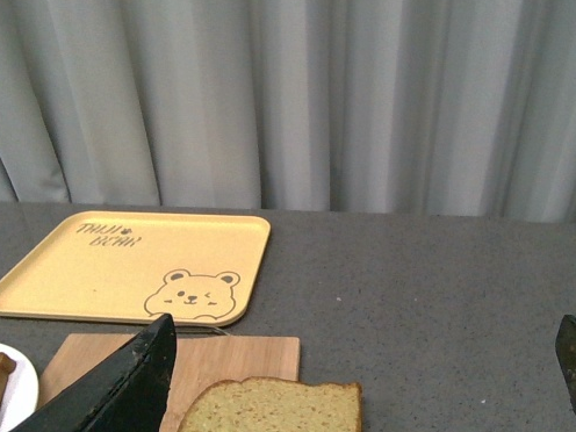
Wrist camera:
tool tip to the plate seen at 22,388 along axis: 19.8 centimeters.
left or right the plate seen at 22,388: Left.
